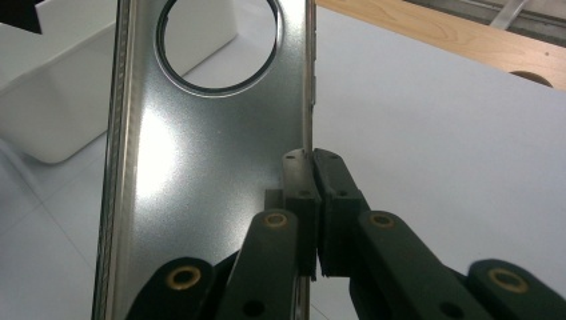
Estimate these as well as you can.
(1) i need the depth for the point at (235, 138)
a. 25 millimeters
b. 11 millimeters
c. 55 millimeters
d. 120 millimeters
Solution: d
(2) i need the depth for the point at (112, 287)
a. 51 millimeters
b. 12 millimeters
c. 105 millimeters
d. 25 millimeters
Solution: c
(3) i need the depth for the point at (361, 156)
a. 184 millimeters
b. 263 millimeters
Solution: b
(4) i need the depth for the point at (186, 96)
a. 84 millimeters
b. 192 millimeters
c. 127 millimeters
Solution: c
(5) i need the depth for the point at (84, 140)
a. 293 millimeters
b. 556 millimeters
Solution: a
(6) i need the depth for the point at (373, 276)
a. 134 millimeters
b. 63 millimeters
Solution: b
